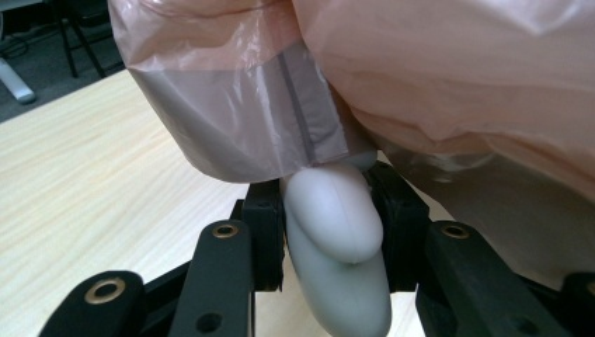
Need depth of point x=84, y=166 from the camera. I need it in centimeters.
I'd say 35.6 cm.
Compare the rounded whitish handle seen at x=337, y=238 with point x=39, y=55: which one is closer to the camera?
The rounded whitish handle seen at x=337, y=238 sits closer.
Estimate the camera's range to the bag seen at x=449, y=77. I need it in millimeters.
It's 65 mm away.
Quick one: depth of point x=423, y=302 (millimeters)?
77 mm.
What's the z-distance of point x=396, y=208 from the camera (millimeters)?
Point x=396, y=208 sits about 76 mm away.
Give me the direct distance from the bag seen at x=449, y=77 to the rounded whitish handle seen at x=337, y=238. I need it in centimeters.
About 4.3 cm apart.
